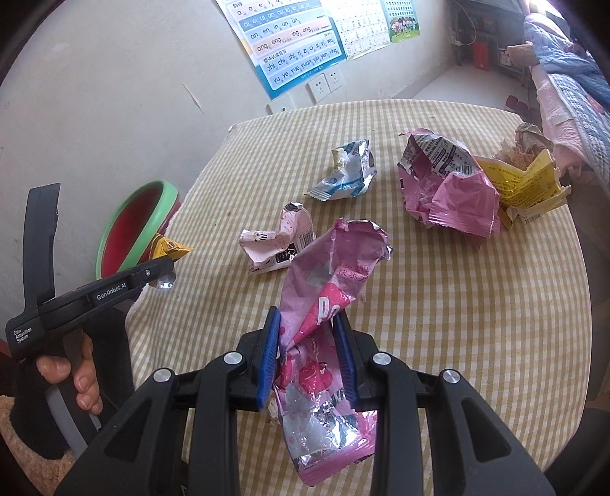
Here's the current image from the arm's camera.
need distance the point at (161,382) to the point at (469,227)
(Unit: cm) 19.6
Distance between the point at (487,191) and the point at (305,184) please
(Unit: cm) 19.1
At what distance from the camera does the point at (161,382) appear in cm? 5.8
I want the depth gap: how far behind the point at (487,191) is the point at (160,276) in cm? 6.4
